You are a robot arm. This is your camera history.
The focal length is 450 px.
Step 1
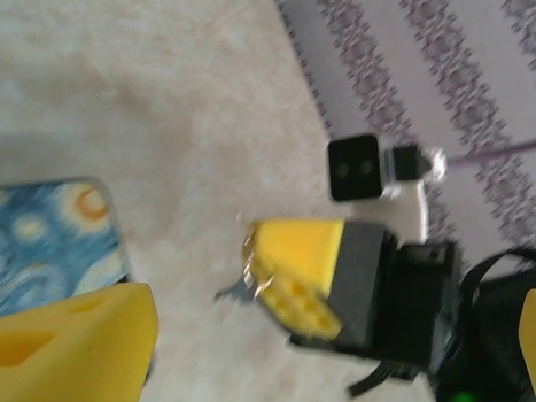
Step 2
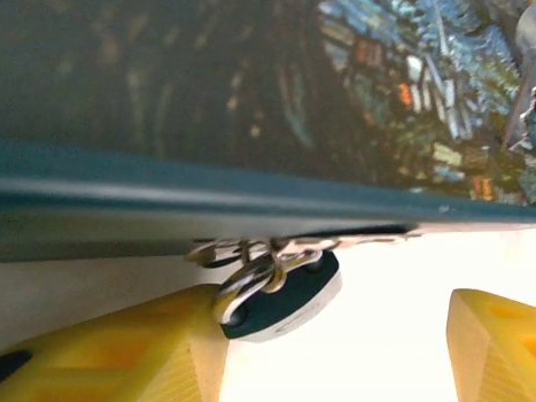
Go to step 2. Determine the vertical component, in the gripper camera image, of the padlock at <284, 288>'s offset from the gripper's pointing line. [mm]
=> Up: 4 millimeters
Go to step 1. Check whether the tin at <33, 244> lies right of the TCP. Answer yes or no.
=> No
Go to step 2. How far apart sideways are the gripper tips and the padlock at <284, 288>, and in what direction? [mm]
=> Left: 12 millimeters
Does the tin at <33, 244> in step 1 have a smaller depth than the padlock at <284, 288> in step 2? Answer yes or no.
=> No
